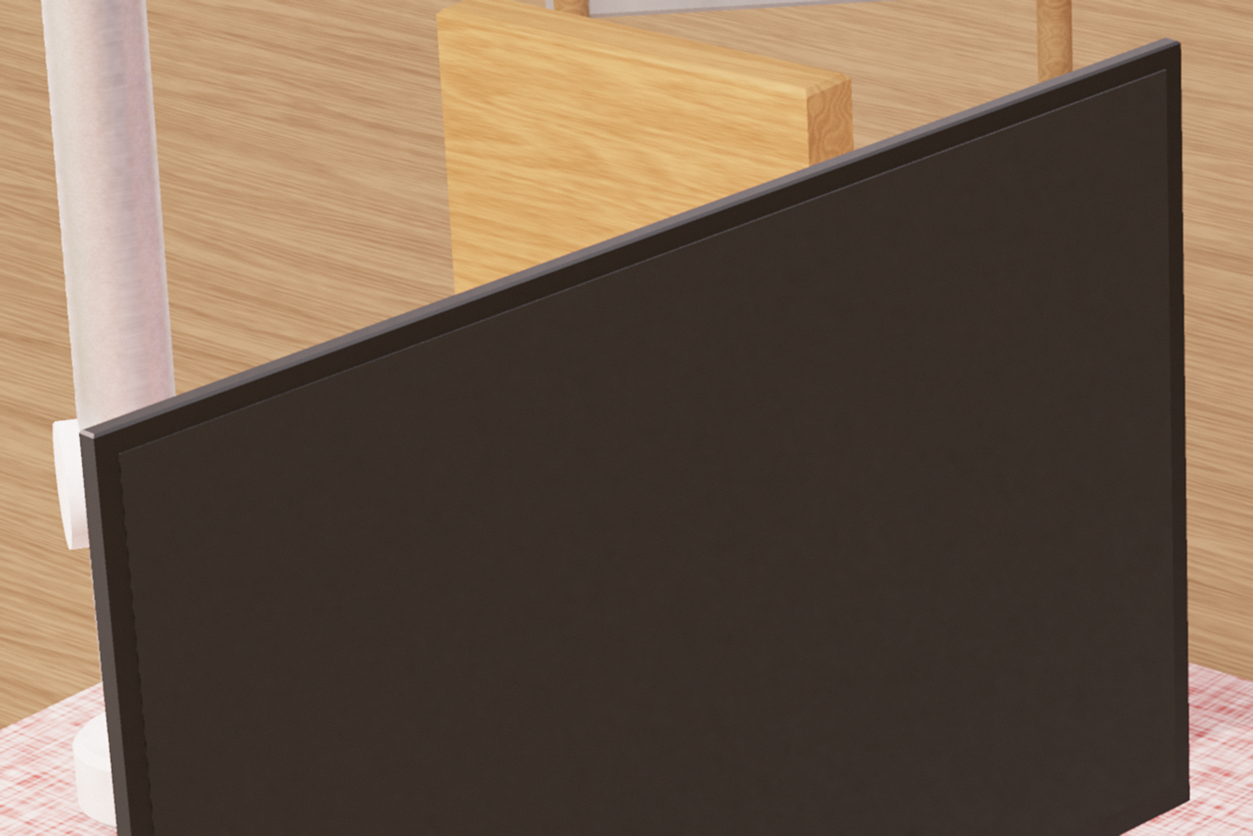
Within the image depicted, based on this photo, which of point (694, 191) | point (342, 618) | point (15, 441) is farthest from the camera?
point (15, 441)

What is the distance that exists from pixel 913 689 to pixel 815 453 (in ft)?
0.387

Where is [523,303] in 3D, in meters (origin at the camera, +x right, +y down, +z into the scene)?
(-0.035, -0.038, 1.783)

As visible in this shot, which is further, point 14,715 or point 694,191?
point 14,715

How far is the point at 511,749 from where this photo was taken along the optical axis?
183.0 centimetres

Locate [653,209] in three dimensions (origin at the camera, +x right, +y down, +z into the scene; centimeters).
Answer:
(1.8, -14.0, 356.6)

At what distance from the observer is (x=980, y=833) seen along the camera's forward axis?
79.33 inches

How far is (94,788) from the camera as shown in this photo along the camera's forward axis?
7.826 feet

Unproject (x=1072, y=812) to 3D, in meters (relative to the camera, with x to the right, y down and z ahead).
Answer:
(0.172, 0.153, 2.050)

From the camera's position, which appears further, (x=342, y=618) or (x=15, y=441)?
(x=15, y=441)

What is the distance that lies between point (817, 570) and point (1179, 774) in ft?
0.805

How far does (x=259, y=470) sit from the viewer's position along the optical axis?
1.719 metres

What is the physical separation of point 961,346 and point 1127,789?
227 mm

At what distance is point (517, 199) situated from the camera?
3.651m

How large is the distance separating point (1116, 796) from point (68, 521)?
1.734 feet

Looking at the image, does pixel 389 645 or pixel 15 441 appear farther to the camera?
pixel 15 441

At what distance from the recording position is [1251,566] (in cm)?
468.9

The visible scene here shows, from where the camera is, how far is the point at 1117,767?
2.062m

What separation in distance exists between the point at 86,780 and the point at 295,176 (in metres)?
3.435

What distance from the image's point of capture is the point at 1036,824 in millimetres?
2037

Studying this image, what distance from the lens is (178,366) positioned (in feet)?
17.315

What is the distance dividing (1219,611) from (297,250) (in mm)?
1343

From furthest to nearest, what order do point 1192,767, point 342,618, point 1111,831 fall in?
point 1192,767 > point 1111,831 > point 342,618
